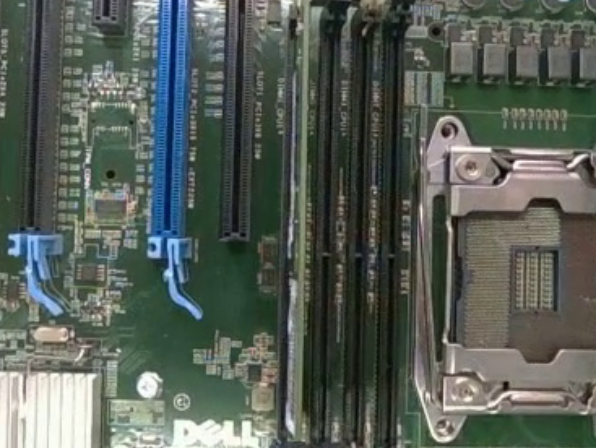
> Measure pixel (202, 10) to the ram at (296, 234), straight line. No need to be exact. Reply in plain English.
Somewhere around 8 cm.
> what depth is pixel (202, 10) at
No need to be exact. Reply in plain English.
It's roughly 20 cm from the lens.
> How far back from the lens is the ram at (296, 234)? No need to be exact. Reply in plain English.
Around 20 cm.
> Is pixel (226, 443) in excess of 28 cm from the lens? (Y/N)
N.
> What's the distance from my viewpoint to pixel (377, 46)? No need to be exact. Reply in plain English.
Depth: 20 cm.
